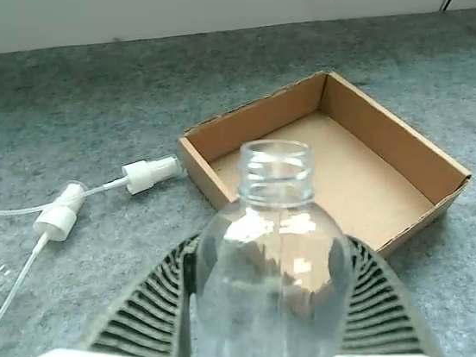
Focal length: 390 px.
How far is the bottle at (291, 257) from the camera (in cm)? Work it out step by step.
Real size ≈ 4.3 cm
Opposite edges: (197, 257), (350, 257)
Size in pixels = 350 − 197 = 153 px
Depth = focal length × real size ÷ size in pixels = 390 × 4.3 ÷ 153 = 11.0 cm
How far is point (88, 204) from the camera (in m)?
0.301
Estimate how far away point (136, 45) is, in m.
0.444
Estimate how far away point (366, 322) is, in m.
0.090
